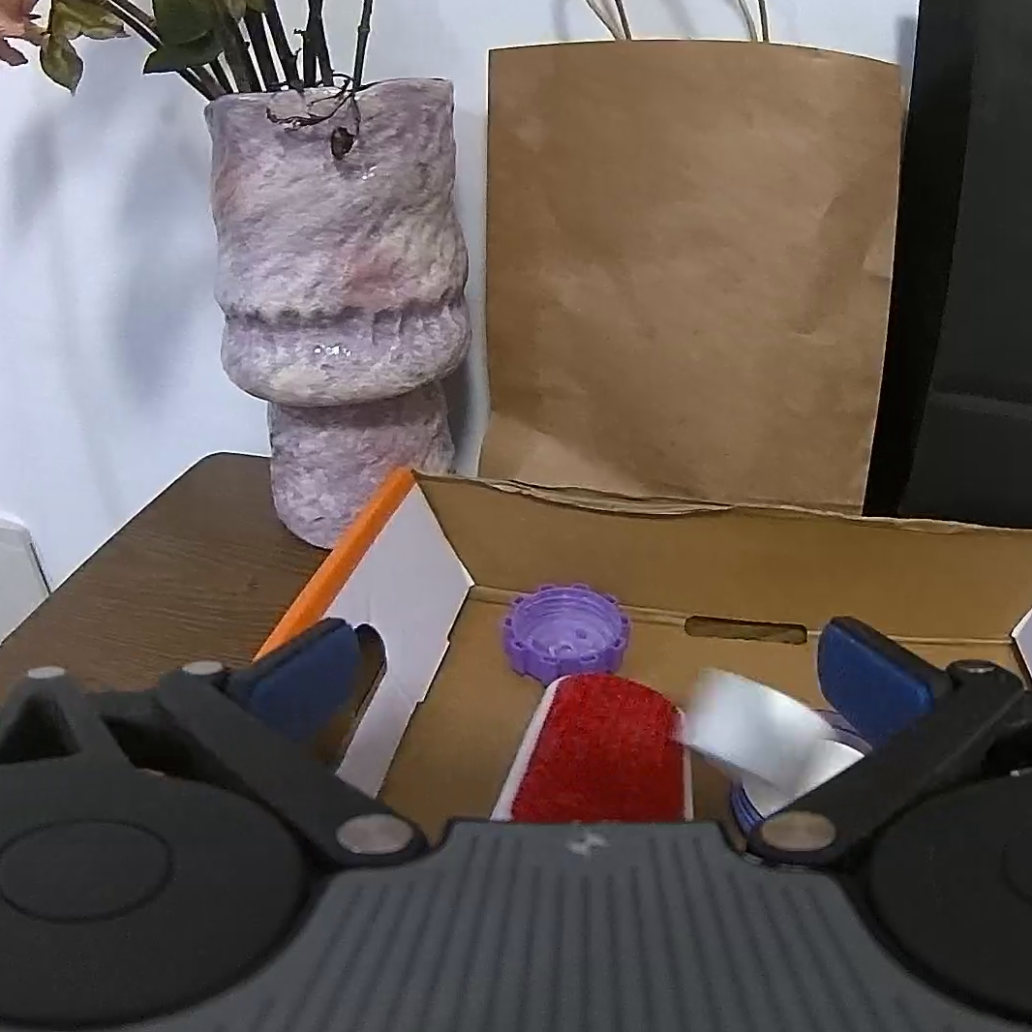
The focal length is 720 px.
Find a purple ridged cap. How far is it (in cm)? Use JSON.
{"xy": [561, 631], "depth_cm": 29.6}
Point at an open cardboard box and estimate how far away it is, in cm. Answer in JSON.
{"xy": [788, 546], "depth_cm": 30.7}
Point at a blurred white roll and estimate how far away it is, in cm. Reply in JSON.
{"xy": [754, 728], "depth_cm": 18.9}
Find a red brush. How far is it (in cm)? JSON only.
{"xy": [597, 744], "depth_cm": 20.8}
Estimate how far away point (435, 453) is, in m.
0.383
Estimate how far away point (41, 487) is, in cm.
57.3
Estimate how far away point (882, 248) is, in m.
0.305
